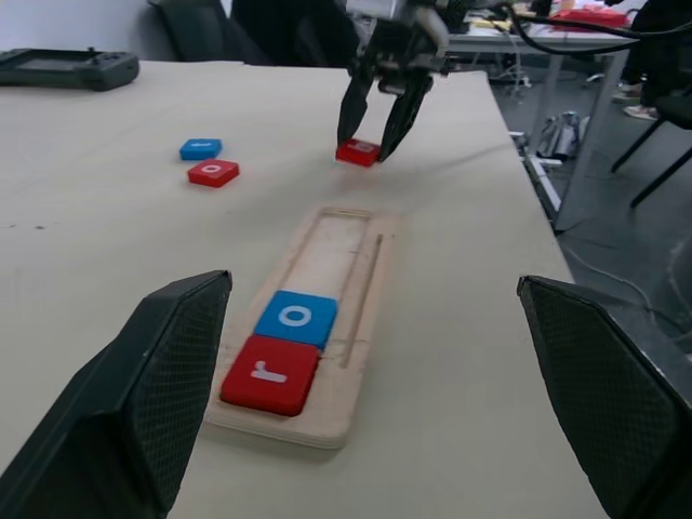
Width-wise, the block at (270, 375) comes in at three centimetres.
Looking through the camera, the block at (270, 375) is about seventeen centimetres away.
From the lens, the wooden tray is about twenty-six centimetres away.
